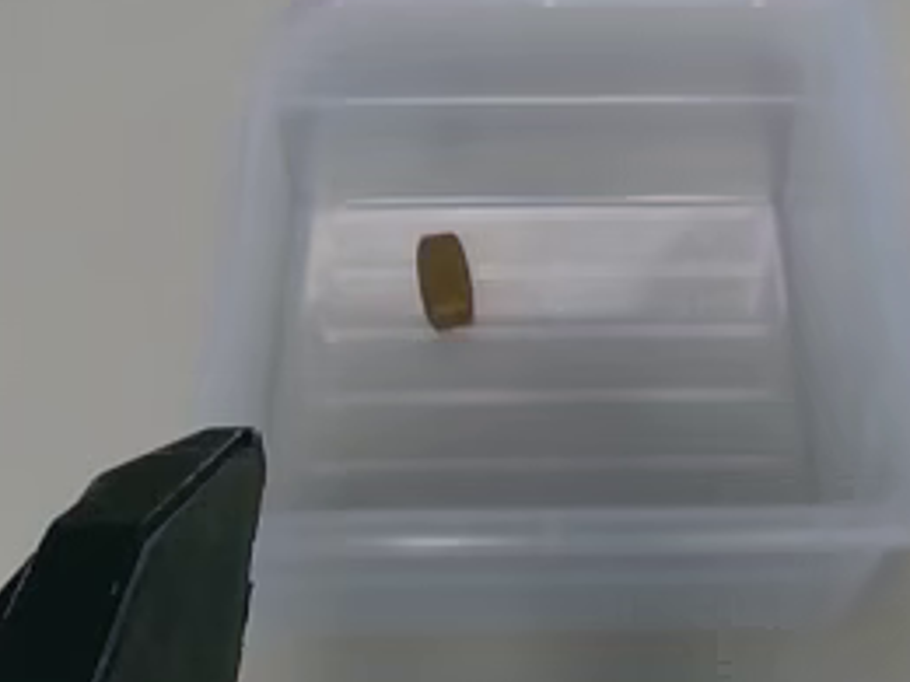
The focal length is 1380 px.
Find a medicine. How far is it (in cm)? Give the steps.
Position in the image: (442, 267)
Opposite edges: (438, 234), (450, 331)
Span in pixels = √((450 − 438)² + (331 − 234)²) = 98 px
True span ≈ 1.8 cm
Depth = focal length × true span ÷ span in pixels = 1380 × 1.8 ÷ 98 = 25.3 cm
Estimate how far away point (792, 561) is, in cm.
20.7
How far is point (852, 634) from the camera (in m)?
0.22
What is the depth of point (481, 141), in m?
0.27
